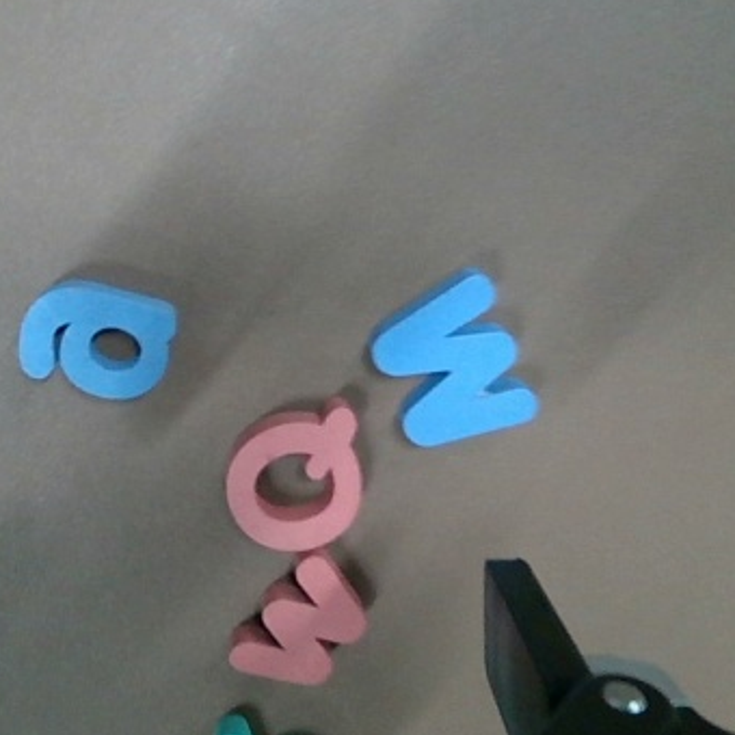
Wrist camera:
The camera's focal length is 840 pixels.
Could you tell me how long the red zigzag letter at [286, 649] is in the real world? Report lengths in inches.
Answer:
I'd guess 1.3 inches.
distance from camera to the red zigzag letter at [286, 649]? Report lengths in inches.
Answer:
It's 8.1 inches away.
